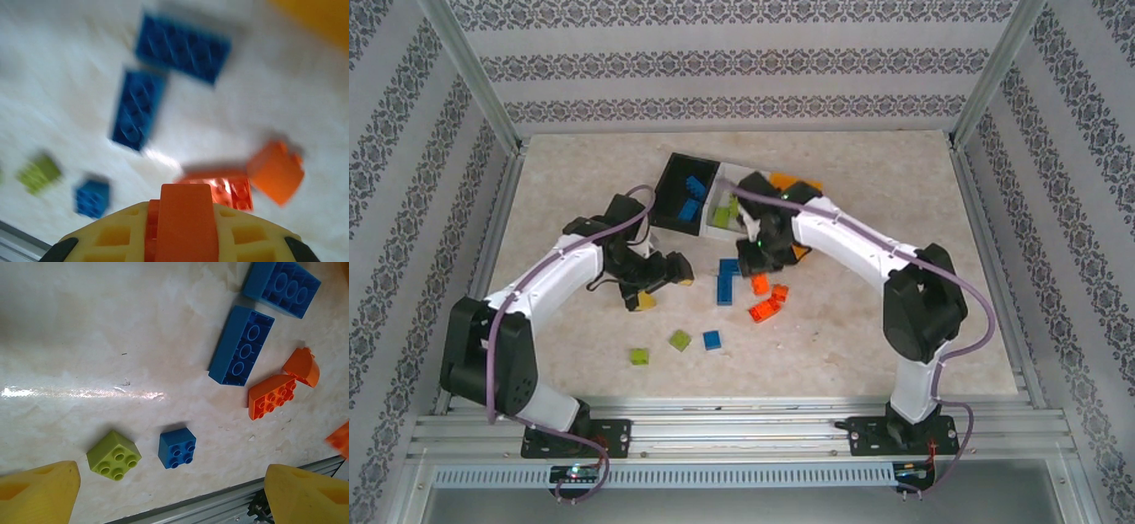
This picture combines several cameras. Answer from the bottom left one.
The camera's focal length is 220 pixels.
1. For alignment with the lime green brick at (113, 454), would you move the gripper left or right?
left
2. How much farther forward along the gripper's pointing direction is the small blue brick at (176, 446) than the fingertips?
4in
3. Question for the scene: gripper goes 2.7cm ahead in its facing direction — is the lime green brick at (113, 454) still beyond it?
yes
